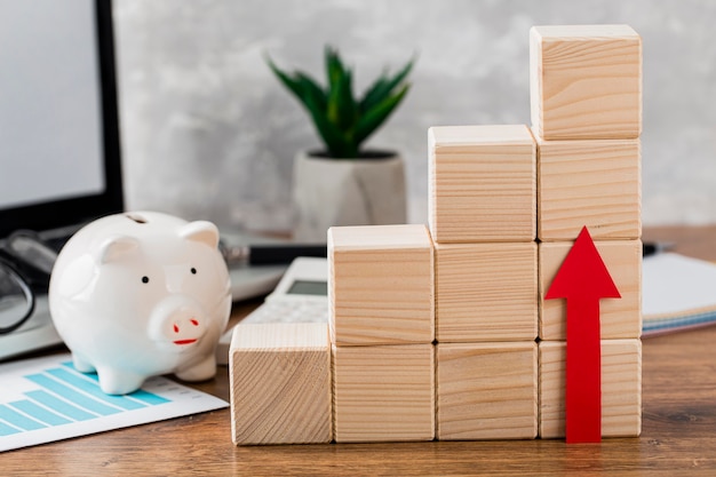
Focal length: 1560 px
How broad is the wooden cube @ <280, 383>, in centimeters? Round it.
5 centimeters
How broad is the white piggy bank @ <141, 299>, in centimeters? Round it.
10 centimeters
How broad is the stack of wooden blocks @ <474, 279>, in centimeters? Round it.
18 centimeters
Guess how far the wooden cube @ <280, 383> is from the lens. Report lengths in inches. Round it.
31 inches
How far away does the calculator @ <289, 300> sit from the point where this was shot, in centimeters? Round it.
96 centimeters
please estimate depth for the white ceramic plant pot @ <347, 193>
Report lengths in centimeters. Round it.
115 centimeters
